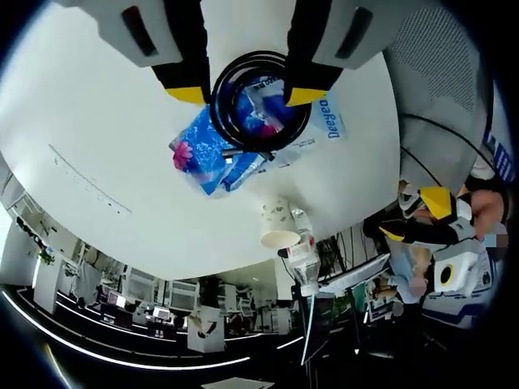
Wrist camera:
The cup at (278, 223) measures 6 centimetres across.
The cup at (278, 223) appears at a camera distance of 26 centimetres.
